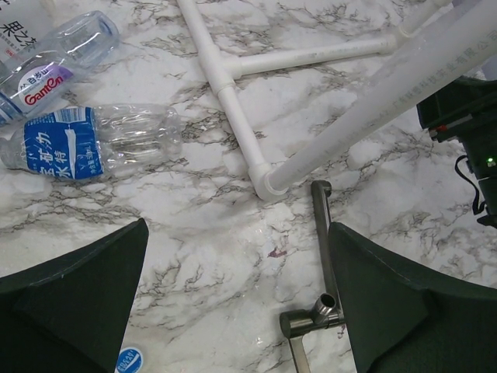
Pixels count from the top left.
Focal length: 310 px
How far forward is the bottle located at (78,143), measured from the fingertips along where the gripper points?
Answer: Roughly 174 mm.
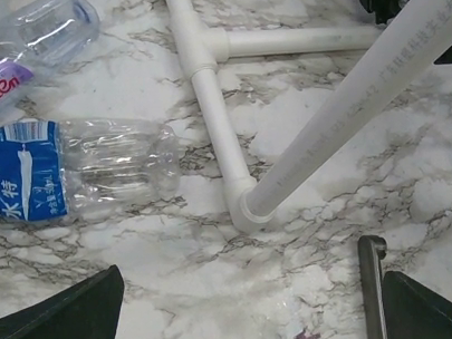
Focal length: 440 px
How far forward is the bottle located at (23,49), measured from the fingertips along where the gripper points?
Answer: Roughly 260 mm.
